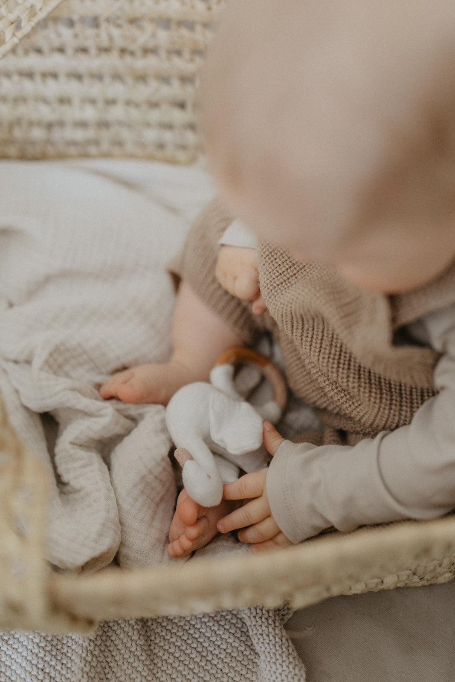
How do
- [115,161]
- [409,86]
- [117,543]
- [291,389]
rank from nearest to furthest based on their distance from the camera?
[409,86] → [117,543] → [291,389] → [115,161]

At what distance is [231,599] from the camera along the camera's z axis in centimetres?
35

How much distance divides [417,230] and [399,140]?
0.06 m

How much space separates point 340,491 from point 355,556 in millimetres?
137

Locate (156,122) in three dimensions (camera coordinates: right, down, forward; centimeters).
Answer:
(-12, -36, 91)

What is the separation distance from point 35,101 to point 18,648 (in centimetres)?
76

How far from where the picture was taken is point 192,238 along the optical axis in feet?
2.35

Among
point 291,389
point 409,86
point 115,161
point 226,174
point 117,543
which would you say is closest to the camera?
point 409,86

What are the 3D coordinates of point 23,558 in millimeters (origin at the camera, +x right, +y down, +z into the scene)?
(-133, 142, 364)

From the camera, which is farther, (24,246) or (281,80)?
(24,246)

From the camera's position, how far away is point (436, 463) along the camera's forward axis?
44 cm

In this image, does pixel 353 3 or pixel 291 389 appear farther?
pixel 291 389

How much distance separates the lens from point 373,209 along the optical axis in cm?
34

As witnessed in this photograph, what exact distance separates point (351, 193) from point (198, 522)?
36 cm

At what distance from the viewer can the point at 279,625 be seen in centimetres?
56

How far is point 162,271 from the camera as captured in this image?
792mm

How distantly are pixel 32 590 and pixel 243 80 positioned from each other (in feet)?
1.13

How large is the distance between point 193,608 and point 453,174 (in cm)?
32

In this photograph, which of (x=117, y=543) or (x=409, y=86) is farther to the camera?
(x=117, y=543)

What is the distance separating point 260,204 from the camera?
0.36 meters

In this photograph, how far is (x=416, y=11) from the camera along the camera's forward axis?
0.32 meters

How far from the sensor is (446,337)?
463mm

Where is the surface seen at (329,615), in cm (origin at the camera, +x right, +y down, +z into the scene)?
(11, 29, 59)
